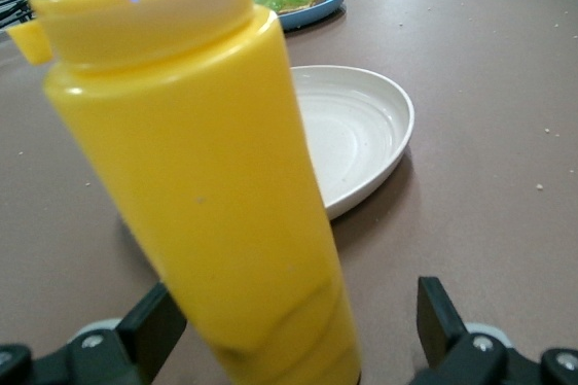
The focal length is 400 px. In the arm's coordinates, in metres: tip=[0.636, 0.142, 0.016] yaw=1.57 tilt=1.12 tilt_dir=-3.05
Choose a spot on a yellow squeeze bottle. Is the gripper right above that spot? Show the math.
Yellow squeeze bottle: at (168, 83)
Spot straight below the gripper: (315, 313)
Error right in the picture ≈ 0.005 m (measured parallel to the ground, though from here the point appears left of the landing spot)
Error up in the picture ≈ -0.048 m (measured parallel to the ground, though from here the point appears above the landing spot)
Picture right, in the arm's axes = (cos(yaw), sin(yaw)) = (cos(1.57), sin(1.57)) = (0.001, 1.000)
Picture up, in the arm's axes = (-sin(yaw), cos(yaw)) = (-1.000, 0.001)
Move = error right × picture right + error up × picture up = 0.005 × (0.001, 1.000) + (-0.048) × (-1.000, 0.001) = (0.048, 0.005) m
Goal = tip + move = (0.636, 0.142) + (0.048, 0.005) = (0.684, 0.147) m
Length of the move = √(0.048² + 0.005²) = 0.048 m
Lined up (within 0.02 m)? 0.048 ≥ 0.02, so no
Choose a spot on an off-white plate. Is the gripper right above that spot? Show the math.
Off-white plate: at (357, 112)
Spot straight below the gripper: (315, 313)
Error right in the picture ≈ 0.030 m
Error up in the picture ≈ 0.156 m
Picture right, in the arm's axes = (cos(yaw), sin(yaw)) = (cos(1.57), sin(1.57)) = (0.001, 1.000)
Picture up, in the arm's axes = (-sin(yaw), cos(yaw)) = (-1.000, 0.001)
Move = error right × picture right + error up × picture up = 0.030 × (0.001, 1.000) + 0.156 × (-1.000, 0.001) = (-0.156, 0.030) m
Goal = tip + move = (0.636, 0.142) + (-0.156, 0.030) = (0.480, 0.172) m
Length of the move = √((-0.156)² + 0.030²) = 0.159 m
Lined up (within 0.02 m)? 0.159 ≥ 0.02, so no
